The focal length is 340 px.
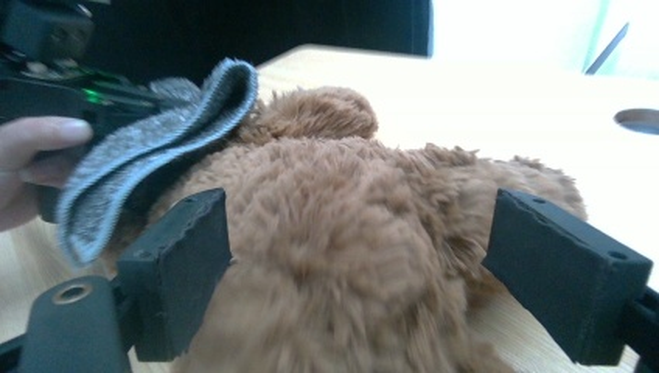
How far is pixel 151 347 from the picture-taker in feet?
0.216

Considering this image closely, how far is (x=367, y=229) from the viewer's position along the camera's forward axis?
0.133 m

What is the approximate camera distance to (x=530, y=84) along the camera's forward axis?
0.389 metres

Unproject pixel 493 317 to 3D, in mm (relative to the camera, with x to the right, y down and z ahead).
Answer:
(92, 74, 188)

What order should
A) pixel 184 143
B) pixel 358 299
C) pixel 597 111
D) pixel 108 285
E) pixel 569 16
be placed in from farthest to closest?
pixel 569 16, pixel 597 111, pixel 184 143, pixel 358 299, pixel 108 285

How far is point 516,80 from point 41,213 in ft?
1.571

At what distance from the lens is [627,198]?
0.239 m

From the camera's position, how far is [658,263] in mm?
198

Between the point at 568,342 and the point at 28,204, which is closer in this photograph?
the point at 568,342

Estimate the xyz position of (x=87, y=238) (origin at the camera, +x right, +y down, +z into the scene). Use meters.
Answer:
(-0.116, 0.025, 0.162)

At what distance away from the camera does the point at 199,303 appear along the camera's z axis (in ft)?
0.257

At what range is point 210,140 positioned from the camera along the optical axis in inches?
7.41

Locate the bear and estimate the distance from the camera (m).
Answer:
(350,204), 0.138 m

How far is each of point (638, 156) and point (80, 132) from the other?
40.0cm

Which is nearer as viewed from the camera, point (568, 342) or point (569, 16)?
point (568, 342)

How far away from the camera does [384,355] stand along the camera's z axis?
0.105 meters

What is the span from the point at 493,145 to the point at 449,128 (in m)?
0.049

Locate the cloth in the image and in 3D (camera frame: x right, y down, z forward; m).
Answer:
(146, 148), at (-0.095, -0.020, 0.176)

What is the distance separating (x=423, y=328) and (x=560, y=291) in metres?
0.051
